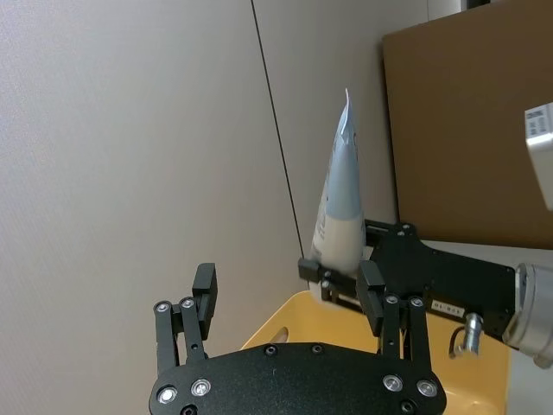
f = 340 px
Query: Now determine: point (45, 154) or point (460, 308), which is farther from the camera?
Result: Point (45, 154).
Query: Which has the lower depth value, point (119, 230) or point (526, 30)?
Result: Point (119, 230).
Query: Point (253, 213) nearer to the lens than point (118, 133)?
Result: No.
